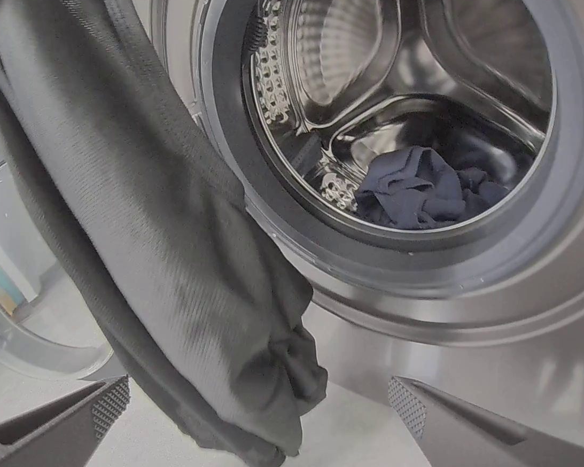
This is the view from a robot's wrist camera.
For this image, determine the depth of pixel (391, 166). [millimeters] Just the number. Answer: 365
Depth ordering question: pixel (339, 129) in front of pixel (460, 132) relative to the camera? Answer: no
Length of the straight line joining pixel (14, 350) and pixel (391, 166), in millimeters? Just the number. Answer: 628
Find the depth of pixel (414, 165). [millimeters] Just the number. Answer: 355
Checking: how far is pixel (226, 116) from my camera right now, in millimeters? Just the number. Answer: 279
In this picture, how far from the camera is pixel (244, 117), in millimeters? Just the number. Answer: 308
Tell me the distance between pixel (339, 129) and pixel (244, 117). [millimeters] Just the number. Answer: 271
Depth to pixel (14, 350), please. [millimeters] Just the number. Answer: 275
